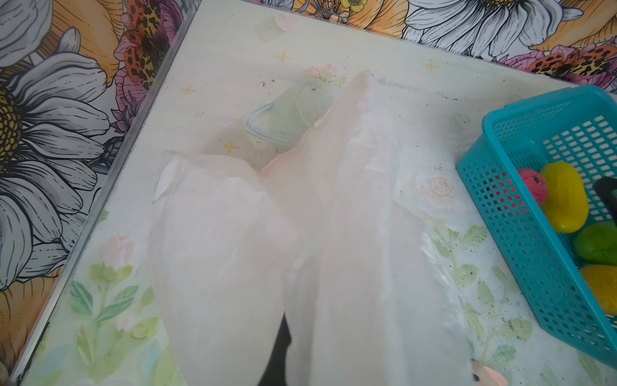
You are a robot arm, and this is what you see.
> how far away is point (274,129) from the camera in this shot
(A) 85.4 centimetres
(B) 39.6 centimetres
B
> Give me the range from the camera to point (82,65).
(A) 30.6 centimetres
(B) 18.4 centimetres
A
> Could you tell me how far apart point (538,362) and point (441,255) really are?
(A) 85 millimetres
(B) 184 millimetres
B
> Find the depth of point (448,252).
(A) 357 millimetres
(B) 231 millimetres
A
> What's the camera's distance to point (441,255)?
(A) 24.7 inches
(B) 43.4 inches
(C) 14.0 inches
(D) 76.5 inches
C
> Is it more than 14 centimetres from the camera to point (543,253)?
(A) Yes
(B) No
A
